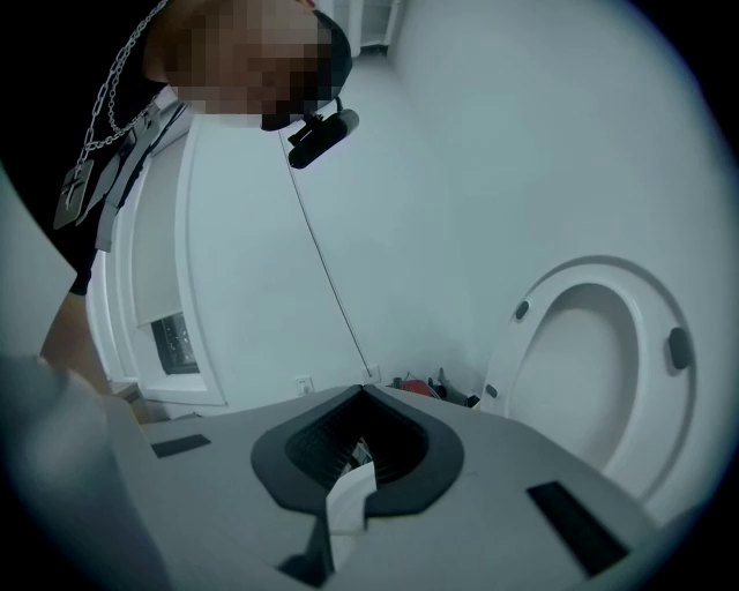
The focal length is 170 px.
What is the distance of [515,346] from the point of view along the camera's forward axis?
0.279 meters

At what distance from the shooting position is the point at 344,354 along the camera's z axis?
77.6cm

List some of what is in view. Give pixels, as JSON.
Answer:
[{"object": "raised seat", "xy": [601, 359]}, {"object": "small white strip", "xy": [344, 500]}]

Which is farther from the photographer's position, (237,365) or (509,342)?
(237,365)

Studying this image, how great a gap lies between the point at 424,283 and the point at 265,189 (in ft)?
2.927

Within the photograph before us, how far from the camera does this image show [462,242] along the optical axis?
0.778m

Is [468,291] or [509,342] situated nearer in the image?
[509,342]

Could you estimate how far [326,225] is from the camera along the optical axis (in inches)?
28.87

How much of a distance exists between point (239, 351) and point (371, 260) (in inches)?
30.81

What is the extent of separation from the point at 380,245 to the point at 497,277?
1.726 ft

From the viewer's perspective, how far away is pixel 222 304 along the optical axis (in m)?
0.711

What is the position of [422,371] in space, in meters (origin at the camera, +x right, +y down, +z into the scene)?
(0.269, 0.368, 0.814)

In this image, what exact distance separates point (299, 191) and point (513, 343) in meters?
0.952

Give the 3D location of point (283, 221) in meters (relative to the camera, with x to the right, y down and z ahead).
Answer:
(-0.388, -0.351, 0.714)

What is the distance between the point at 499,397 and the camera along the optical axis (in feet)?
0.943

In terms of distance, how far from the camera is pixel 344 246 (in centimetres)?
74.7

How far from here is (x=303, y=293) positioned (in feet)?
2.441

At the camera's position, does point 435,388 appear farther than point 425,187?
No
